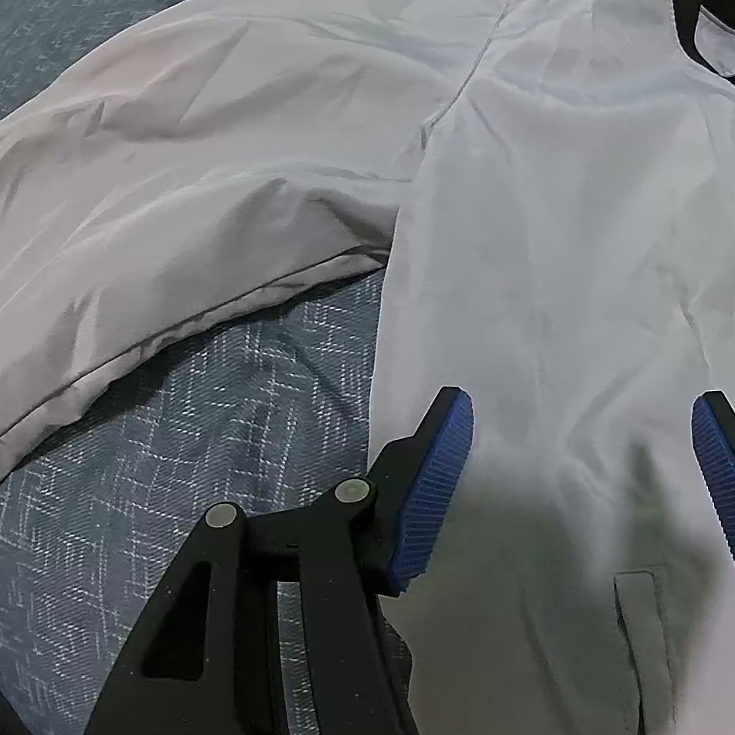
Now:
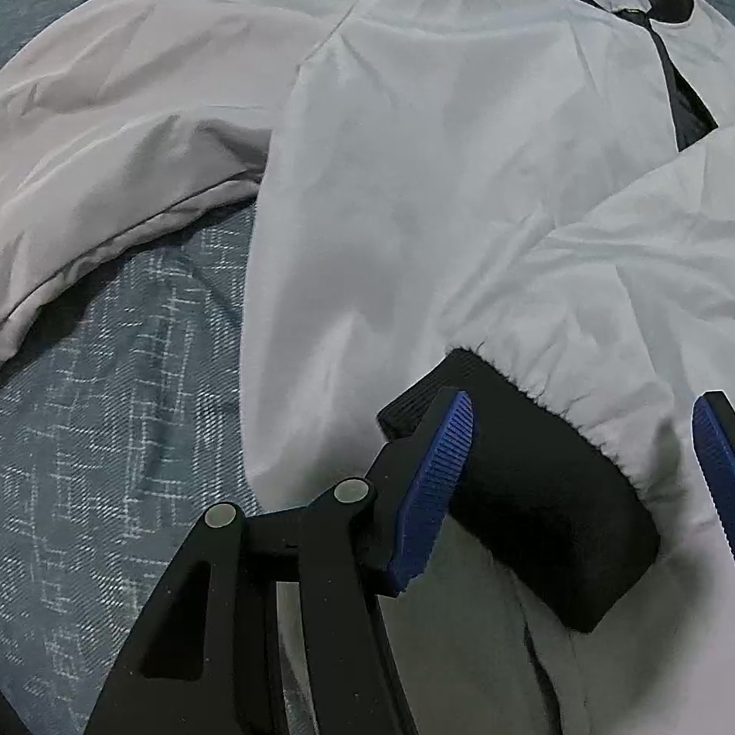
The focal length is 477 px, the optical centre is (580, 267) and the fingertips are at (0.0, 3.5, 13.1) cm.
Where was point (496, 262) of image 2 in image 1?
[633, 376]
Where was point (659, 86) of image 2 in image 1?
out of view
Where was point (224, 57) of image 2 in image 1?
[332, 106]
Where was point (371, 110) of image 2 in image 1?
[504, 195]
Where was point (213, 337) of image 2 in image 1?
[322, 431]
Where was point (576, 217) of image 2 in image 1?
[713, 327]
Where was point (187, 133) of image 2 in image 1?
[294, 203]
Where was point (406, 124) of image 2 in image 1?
[541, 213]
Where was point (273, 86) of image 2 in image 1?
[391, 151]
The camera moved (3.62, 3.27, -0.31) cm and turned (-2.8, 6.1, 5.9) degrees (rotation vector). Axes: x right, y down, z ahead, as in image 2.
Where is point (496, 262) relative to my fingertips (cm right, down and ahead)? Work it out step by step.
Same point in image 1: (633, 376)
Lens distortion: small
With the camera's turn undone = (633, 376) rotated by (2.8, -6.1, -5.9) degrees = (591, 348)
Disparity in x = 591 - 496 = 95 px
Pixels from centre = 591 - 580 = 11 px
Depth = (focal length * move right - pixels from centre * move ahead) / disparity = (477 * 3.62 - 11 * (-0.31)) / 95 = (1726.74 - (-3.41)) / 95 = 1730.15 / 95 = 18.2 cm
Right of the camera = (x - centre x) * depth / focal length = (496 - 580) * 18.2 / 477 = -3.2 cm
Down from the camera = (y - centre y) * depth / focal length = (262 - 267) * 18.2 / 477 = -0.2 cm
Offset = (right, down, depth) - fingertips = (-3.2, -0.2, 18.2) - (0.0, 3.5, 13.1) = (-3.2, -3.7, 5.1) cm
Between the fingers? no
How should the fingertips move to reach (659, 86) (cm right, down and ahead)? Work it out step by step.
Same point in image 1: out of view, so can't triangulate
Estimated depth: about 29.0 cm
Right of the camera: about 5.1 cm
Down from the camera: about -11.7 cm
Offset = (right, down, depth) - fingertips = (5.1, -11.7, 29.0) - (0.0, 3.5, 13.1) = (5.1, -15.2, 15.9) cm
Between the fingers? no
